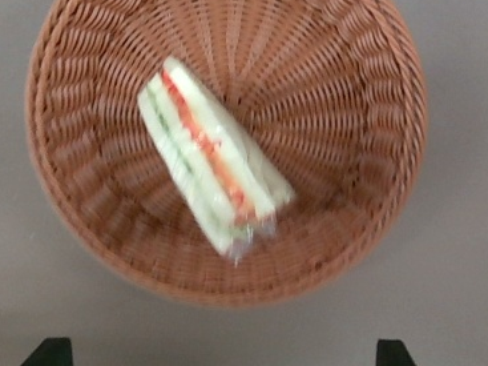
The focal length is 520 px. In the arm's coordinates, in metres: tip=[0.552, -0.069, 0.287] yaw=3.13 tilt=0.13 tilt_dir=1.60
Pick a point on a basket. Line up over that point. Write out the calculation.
Basket: pixel (77, 201)
Where the gripper would land: (244, 185)
Gap right in the image: about -0.133 m
Gap up in the image: about -0.034 m
Image right, in the arm's axes = (cos(yaw), sin(yaw)) = (cos(3.13), sin(3.13)) = (-1.000, 0.012)
Image up, in the arm's axes = (-sin(yaw), cos(yaw)) = (-0.012, -1.000)
Move = gap right * image right + gap up * image up = -0.133 * (-1.000, 0.012) + (-0.034) * (-0.012, -1.000) = (0.133, 0.032) m
Goal = tip + move = (0.552, -0.069) + (0.133, 0.032) = (0.685, -0.037) m
Length of the move = sqrt(0.133^2 + 0.032^2) = 0.137 m
Already lined up (within 0.02 m)? 0.137 >= 0.02, so no
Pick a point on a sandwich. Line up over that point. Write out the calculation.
Sandwich: pixel (210, 156)
Where the gripper would land: (244, 185)
Gap right in the image: about -0.023 m
Gap up in the image: about 0.014 m
Image right, in the arm's axes = (cos(yaw), sin(yaw)) = (cos(3.13), sin(3.13)) = (-1.000, 0.012)
Image up, in the arm's axes = (-sin(yaw), cos(yaw)) = (-0.012, -1.000)
Move = gap right * image right + gap up * image up = -0.023 * (-1.000, 0.012) + 0.014 * (-0.012, -1.000) = (0.023, -0.014) m
Goal = tip + move = (0.552, -0.069) + (0.023, -0.014) = (0.575, -0.083) m
Length of the move = sqrt(0.023^2 + (-0.014)^2) = 0.027 m
Already lined up (within 0.02 m)? 0.027 >= 0.02, so no
